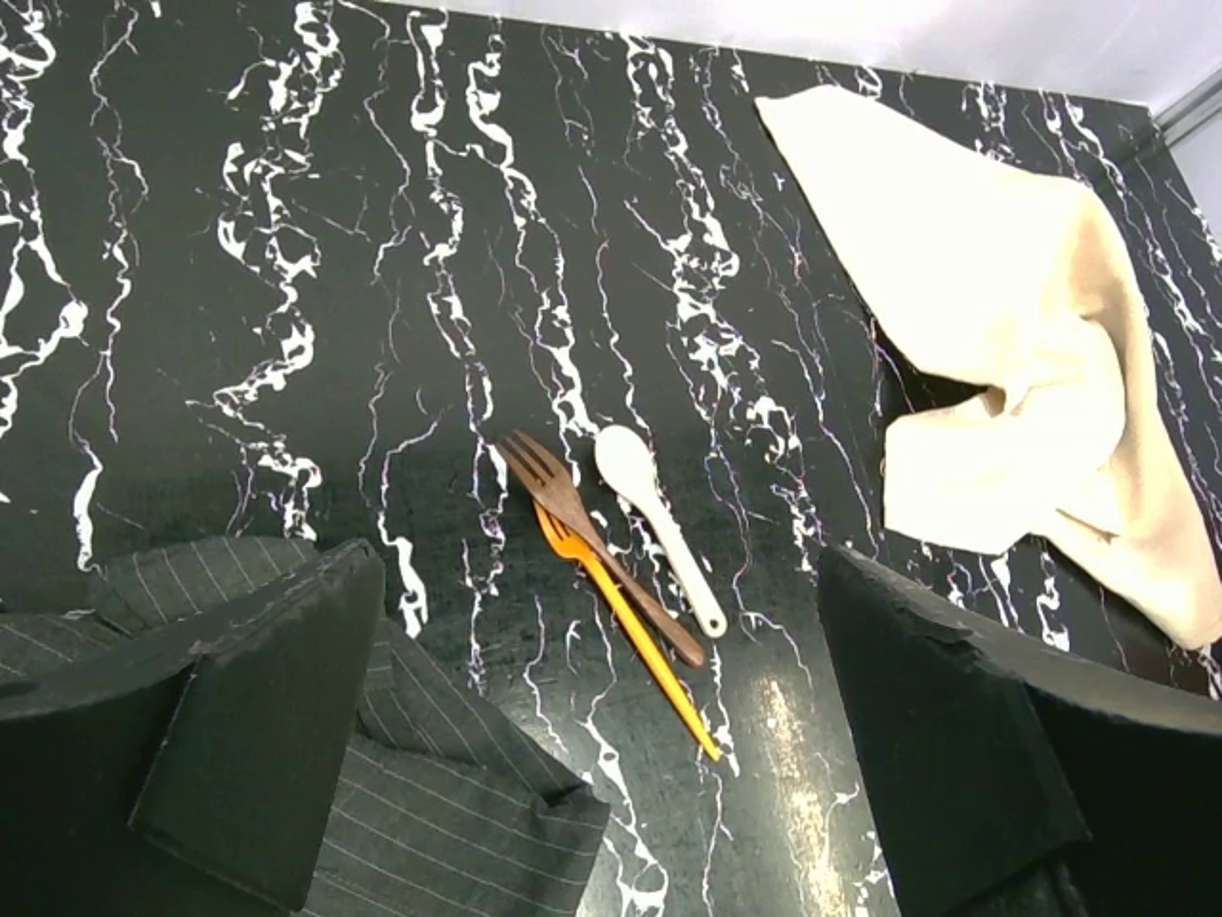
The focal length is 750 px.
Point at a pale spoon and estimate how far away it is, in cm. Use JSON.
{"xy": [625, 465], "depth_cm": 43.0}
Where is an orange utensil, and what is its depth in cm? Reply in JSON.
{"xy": [676, 703], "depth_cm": 39.9}
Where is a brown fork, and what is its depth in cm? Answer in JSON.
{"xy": [652, 606], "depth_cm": 41.0}
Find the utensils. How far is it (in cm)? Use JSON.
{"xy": [541, 482], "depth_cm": 41.0}
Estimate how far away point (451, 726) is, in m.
0.349
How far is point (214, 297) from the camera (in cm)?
39.8
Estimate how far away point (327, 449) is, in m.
0.390
